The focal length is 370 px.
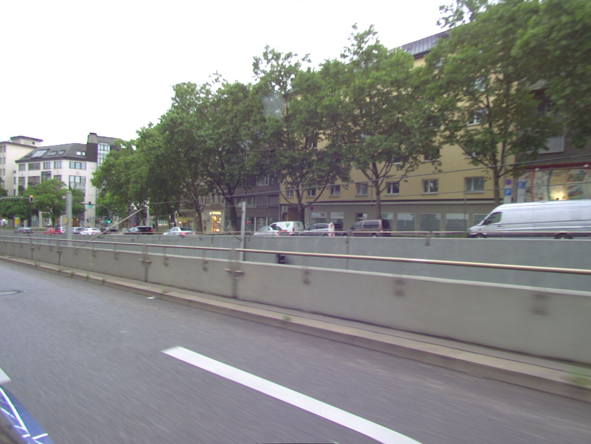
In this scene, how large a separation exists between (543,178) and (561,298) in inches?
846

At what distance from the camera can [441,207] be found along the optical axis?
33.6m

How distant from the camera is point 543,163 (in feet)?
92.3

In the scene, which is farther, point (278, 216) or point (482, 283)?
point (278, 216)

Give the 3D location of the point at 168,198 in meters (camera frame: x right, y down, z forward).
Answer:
(-19.61, -3.62, 57.52)

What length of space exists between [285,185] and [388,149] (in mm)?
16469

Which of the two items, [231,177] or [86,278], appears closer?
[86,278]

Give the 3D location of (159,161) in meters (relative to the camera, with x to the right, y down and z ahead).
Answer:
(-16.74, -7.26, 45.80)

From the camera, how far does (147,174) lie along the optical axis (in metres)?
48.6

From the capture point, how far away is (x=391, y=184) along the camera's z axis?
37572 mm

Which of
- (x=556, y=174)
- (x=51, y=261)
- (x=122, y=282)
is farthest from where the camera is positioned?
(x=556, y=174)

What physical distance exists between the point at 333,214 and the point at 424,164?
12552mm

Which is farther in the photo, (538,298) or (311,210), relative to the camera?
(311,210)

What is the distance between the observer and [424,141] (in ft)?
84.3

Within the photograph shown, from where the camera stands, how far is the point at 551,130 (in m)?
23.5

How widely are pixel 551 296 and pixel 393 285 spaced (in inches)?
200

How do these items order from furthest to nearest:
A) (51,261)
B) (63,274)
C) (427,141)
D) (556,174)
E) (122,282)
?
1. (556,174)
2. (427,141)
3. (51,261)
4. (63,274)
5. (122,282)

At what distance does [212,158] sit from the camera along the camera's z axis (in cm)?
4543

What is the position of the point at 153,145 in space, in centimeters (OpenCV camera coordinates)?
(-1664, -873, 4370)

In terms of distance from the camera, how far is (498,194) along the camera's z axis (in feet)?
99.1

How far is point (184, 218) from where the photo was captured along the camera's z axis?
2622 inches

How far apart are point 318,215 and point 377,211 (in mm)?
8371

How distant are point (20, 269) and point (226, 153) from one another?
27407mm
